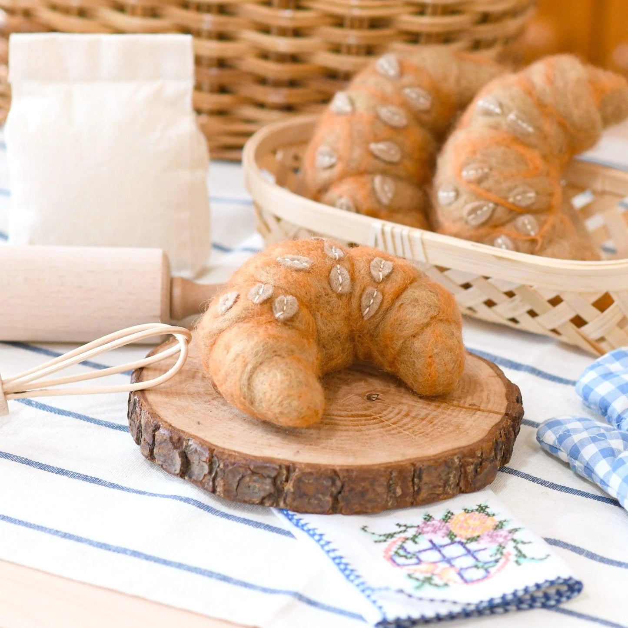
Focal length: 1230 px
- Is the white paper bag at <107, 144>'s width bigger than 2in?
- Yep
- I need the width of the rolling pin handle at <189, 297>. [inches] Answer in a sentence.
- That'd be about 0.7in.
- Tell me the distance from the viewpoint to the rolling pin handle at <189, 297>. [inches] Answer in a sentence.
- I'd say 19.7in.
